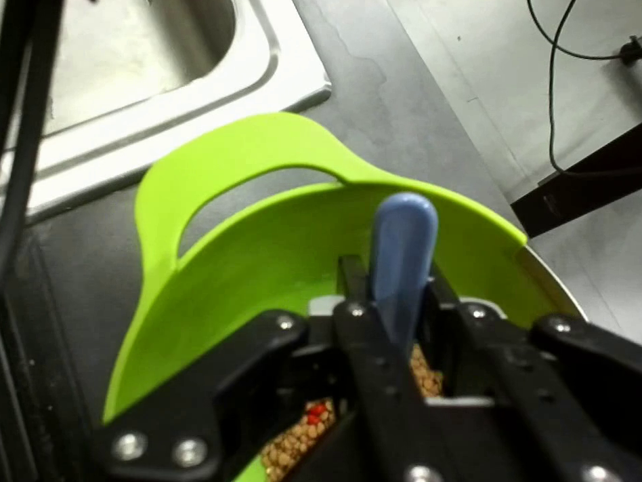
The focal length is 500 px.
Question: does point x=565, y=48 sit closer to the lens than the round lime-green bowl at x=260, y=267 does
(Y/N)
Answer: N.

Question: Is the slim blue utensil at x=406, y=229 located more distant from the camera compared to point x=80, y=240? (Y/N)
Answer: N.

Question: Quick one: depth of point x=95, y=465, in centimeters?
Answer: Approx. 7 cm.

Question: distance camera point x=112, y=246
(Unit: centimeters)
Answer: Approx. 27 cm.

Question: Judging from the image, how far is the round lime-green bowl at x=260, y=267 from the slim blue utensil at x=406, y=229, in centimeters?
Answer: Approx. 10 cm.

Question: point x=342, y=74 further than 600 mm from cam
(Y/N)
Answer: N.

